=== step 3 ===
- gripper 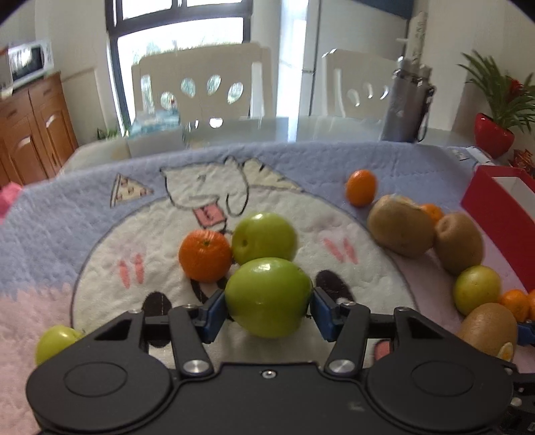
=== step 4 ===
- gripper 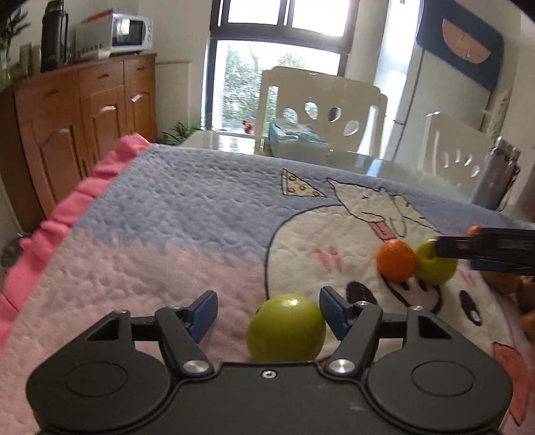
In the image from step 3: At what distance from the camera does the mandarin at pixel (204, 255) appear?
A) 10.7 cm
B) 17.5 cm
B

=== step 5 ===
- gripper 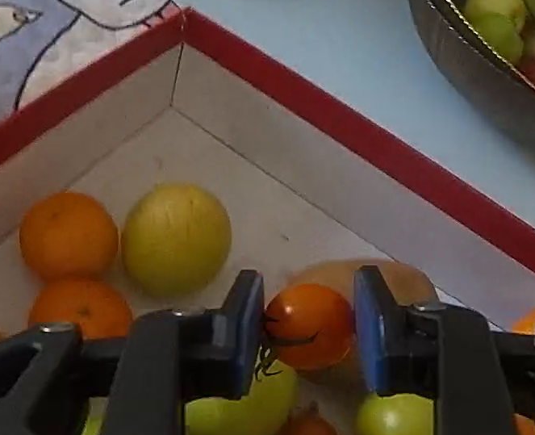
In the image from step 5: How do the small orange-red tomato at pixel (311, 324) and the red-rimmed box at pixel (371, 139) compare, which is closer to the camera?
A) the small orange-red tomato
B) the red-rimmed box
A

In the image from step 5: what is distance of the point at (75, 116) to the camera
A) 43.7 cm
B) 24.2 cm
B

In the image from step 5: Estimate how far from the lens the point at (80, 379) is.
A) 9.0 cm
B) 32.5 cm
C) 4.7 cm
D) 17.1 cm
A

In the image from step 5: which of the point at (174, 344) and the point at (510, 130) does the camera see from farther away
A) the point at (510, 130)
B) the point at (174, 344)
A

